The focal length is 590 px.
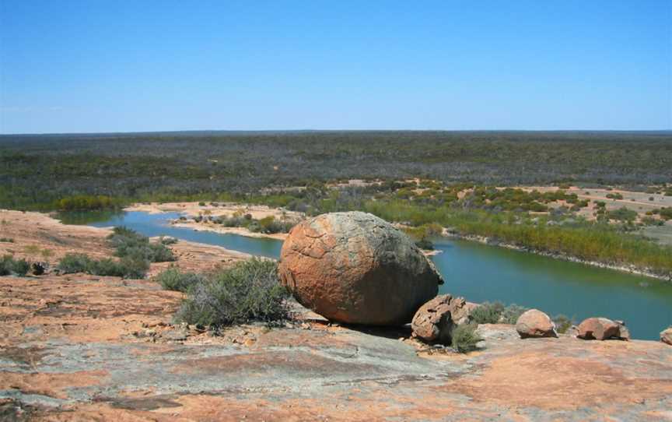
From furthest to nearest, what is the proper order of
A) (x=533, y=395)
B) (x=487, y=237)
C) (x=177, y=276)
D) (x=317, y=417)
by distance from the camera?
(x=487, y=237), (x=177, y=276), (x=533, y=395), (x=317, y=417)

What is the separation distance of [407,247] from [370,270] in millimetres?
1139

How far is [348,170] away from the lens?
6819cm

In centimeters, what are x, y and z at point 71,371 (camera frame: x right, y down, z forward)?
(-323, 196, 726)

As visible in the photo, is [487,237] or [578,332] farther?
[487,237]

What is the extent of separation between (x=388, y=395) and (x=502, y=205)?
3430 cm

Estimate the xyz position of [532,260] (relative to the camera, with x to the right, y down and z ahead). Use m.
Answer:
(9.05, 2.28, 27.42)

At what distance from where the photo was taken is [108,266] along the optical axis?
16.1 m

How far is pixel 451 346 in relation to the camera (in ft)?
34.8

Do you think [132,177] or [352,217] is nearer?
[352,217]

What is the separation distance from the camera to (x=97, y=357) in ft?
25.9

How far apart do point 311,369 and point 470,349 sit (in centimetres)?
355

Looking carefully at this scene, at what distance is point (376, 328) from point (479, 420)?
4574 mm

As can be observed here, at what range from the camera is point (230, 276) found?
11266 millimetres

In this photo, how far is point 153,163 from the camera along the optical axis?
229ft

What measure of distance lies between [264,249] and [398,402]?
2192 cm

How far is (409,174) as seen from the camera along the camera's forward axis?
211 feet

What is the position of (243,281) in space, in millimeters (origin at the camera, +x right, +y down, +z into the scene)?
(-1720, 1313, 11102)

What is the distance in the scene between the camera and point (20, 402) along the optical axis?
6090 millimetres

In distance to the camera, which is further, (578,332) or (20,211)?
(20,211)

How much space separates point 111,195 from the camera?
45.7m

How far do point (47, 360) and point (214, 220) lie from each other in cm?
2855

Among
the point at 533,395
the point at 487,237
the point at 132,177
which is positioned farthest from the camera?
the point at 132,177
